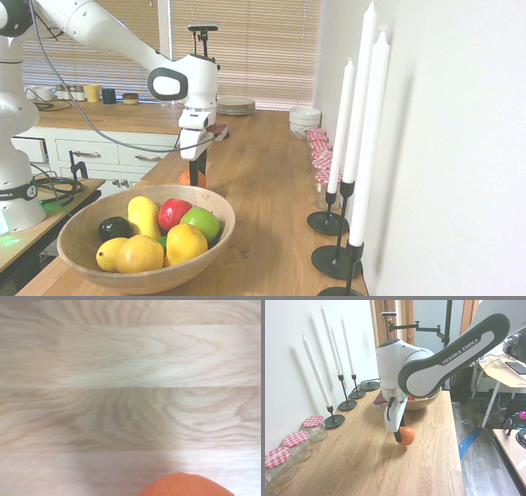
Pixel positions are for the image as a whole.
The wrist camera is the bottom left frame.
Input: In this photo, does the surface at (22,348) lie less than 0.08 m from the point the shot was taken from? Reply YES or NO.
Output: NO
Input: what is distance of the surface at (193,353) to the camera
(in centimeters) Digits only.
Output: 19.2
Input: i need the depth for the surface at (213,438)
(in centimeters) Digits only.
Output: 19.4
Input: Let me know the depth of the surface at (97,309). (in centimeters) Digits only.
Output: 18.9
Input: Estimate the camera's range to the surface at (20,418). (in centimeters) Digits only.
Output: 18.9
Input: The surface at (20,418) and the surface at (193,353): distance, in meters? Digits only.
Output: 0.141
